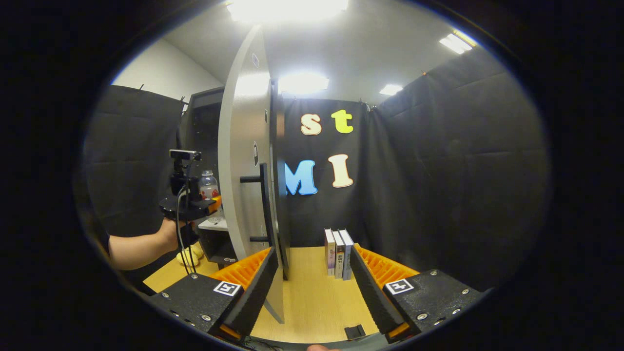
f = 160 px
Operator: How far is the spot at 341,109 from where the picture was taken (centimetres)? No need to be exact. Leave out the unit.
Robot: 136
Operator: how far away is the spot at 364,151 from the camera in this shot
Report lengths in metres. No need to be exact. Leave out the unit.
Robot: 1.22
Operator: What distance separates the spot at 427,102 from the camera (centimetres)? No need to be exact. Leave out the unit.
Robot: 63
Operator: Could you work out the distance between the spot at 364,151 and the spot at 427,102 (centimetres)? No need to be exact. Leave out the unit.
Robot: 70
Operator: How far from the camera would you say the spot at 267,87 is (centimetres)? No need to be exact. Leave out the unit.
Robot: 38
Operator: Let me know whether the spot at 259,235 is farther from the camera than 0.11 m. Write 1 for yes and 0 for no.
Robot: 1
